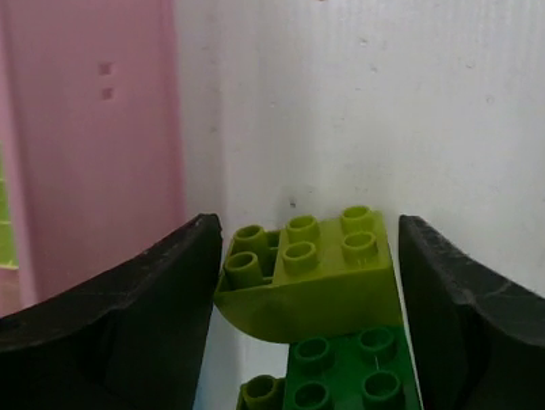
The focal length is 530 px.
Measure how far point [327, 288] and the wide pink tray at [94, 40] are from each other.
94 millimetres.

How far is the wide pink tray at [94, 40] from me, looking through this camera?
150 millimetres.

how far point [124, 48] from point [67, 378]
119 millimetres.

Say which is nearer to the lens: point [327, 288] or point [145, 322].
Point [145, 322].

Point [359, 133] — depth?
170 millimetres.

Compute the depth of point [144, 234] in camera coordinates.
185 millimetres.

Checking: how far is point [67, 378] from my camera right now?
69 millimetres.

